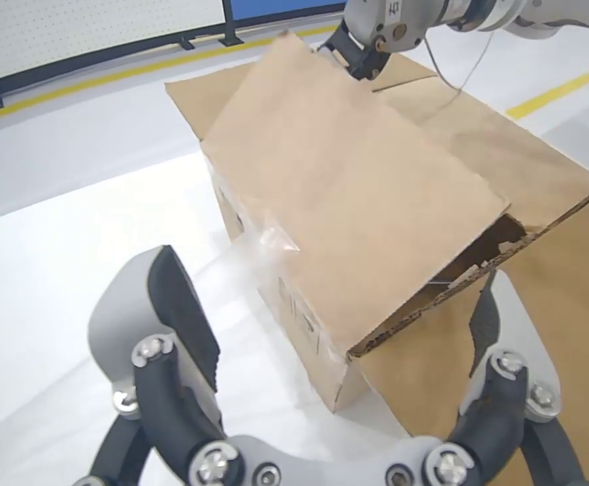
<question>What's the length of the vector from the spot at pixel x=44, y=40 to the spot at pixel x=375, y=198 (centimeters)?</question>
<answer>I get 239.1cm.</answer>
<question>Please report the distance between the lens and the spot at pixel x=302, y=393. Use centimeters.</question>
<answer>Depth: 30.9cm.</answer>
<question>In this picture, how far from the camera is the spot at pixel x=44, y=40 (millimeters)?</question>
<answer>1809mm, roughly.</answer>
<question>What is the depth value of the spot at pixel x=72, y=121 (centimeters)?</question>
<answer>Maybe 170.8cm.</answer>
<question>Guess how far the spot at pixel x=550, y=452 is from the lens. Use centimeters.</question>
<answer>The depth is 6.5cm.</answer>
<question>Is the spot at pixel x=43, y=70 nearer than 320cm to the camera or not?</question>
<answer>Yes</answer>
